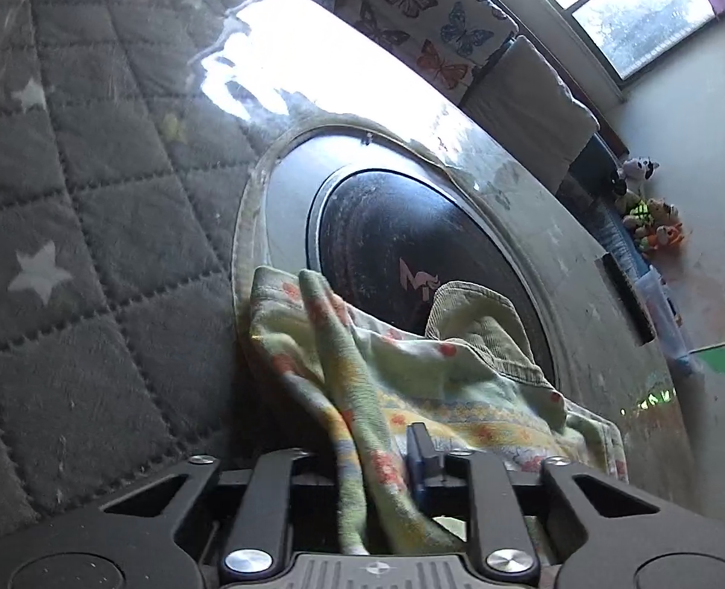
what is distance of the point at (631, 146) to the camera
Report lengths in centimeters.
Roughly 220.3 centimeters

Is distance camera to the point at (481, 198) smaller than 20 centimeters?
No

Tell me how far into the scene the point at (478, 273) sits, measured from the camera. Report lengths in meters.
Roughly 0.335 meters

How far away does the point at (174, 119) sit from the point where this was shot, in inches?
Roughly 8.1 inches

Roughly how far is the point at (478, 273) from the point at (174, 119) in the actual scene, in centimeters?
Roughly 23.9 centimeters

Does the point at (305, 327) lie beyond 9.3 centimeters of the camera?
Yes

